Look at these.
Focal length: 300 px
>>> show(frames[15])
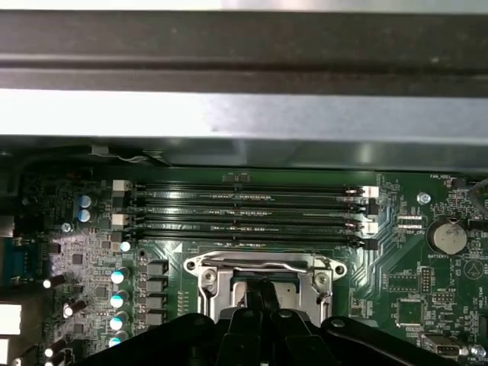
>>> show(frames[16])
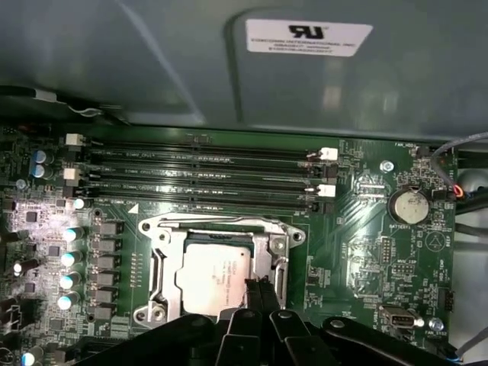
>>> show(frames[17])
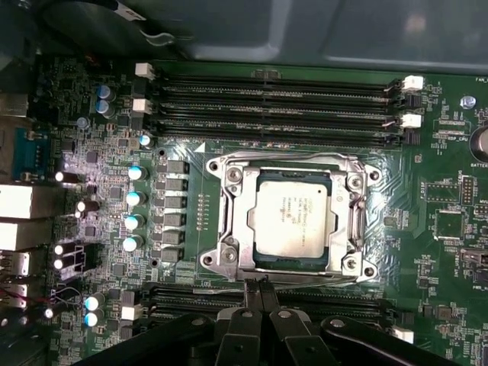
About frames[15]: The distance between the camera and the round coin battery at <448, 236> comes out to 18.4 centimeters.
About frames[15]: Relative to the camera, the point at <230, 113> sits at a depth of 4.5 centimeters.
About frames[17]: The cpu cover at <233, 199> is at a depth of 17.5 centimeters.
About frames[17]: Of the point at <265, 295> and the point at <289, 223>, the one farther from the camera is the point at <289, 223>.
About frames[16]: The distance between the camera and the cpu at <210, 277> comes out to 18.0 centimeters.
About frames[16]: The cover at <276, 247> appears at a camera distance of 18.1 centimeters.
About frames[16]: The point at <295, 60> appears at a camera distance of 9.1 centimeters.
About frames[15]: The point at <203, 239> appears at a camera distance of 19.3 centimeters.
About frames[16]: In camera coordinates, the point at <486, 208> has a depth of 20.0 centimeters.
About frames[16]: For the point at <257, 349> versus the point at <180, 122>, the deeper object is the point at <180, 122>.
